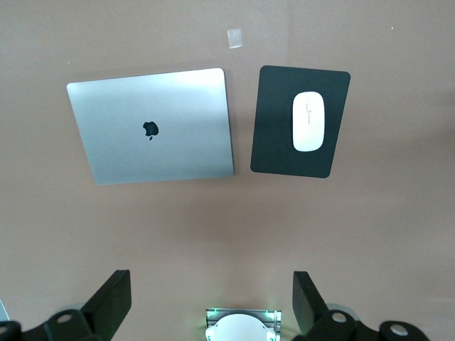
(1) A vertical line sweeps across the photo from right to left. Which does it reach last, the silver laptop or the mouse?
Solution: The silver laptop.
(2) Is it false that the mouse is smaller than the silver laptop in real life?
Solution: No.
(3) Of the right or left border of the picture, which does the mouse sit away from?
Solution: Left.
(4) If a robot planned a grasp for the mouse assuming it was the size of the silver laptop, would it underestimate or overestimate the object's width?
Solution: Overestimate.
(5) Should someone behind the camera, looking the same way, grab the silver laptop with their left or right hand to avoid reaching across their body?
Solution: Left.
